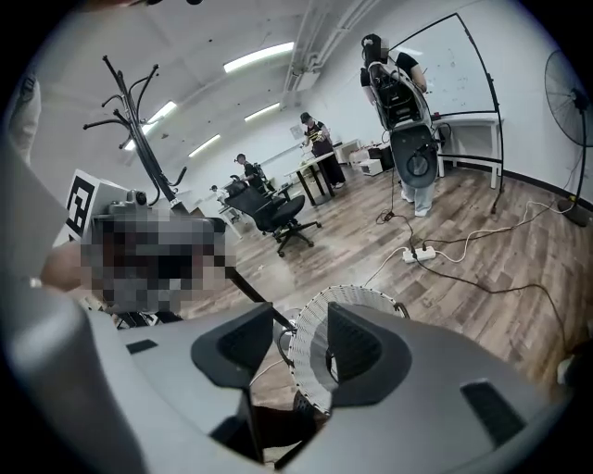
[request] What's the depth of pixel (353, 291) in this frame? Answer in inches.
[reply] 19.9 inches.
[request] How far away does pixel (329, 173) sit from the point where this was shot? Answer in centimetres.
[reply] 272.7 centimetres.
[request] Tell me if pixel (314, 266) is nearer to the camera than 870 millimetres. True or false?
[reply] False.
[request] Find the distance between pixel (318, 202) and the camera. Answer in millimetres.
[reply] 2635 millimetres.
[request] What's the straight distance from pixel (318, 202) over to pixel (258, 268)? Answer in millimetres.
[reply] 1667 millimetres.
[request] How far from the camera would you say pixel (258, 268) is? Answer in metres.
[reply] 1.705 metres.
